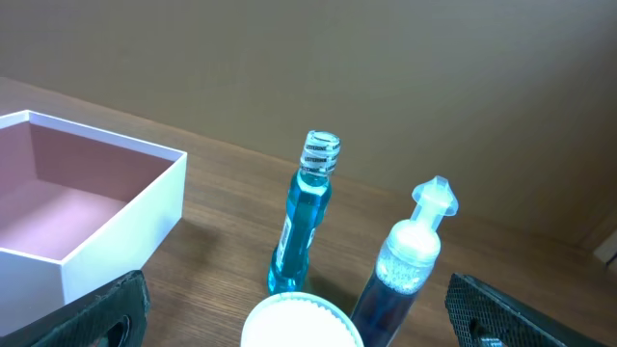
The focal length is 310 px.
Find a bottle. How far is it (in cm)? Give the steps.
Location: (412, 245)
Opposite edges: (380, 251), (430, 273)
Span in the image = √((430 − 380)² + (273 − 251)²) = 55 px
True span ≈ 4.2 cm
Depth = focal length × true span / span in the image = 310 × 4.2 / 55 = 23.7 cm
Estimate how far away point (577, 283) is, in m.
0.505
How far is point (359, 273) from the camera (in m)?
0.393
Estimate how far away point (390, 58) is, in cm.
54.0
